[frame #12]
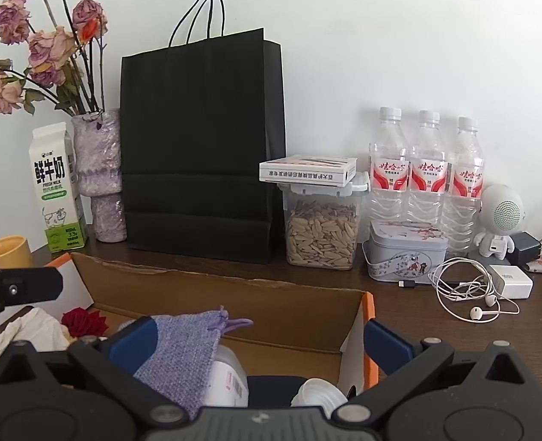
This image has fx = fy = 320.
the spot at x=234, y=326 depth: 19.0 cm
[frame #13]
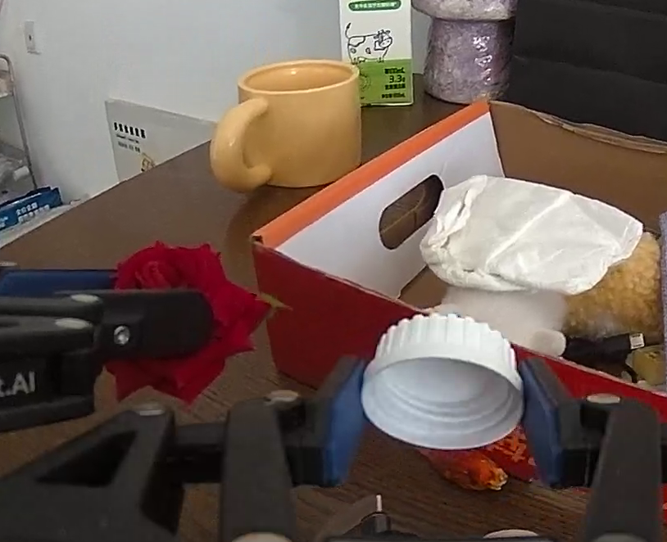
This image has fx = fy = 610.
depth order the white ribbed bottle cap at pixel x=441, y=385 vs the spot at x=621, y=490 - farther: the white ribbed bottle cap at pixel x=441, y=385
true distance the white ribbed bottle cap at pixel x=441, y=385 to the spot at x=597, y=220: 14.7 cm
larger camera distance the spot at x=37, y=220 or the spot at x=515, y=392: the spot at x=37, y=220
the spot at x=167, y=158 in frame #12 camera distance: 45.2 cm
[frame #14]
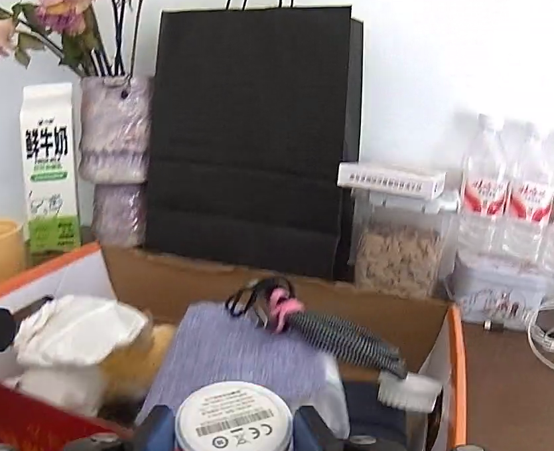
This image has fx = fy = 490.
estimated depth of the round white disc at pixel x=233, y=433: 12.9 cm
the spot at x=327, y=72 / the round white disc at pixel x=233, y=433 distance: 45.9 cm
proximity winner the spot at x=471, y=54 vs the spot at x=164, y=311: the spot at x=164, y=311
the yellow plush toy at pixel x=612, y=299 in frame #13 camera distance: 25.0 cm
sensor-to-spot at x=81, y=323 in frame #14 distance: 29.1 cm
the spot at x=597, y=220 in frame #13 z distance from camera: 24.6 cm
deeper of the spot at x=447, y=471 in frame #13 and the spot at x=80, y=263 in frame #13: the spot at x=80, y=263 in frame #13
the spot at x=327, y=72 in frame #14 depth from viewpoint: 52.2 cm
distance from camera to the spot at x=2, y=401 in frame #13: 9.8 cm
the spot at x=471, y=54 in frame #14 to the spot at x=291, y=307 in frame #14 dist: 46.4 cm
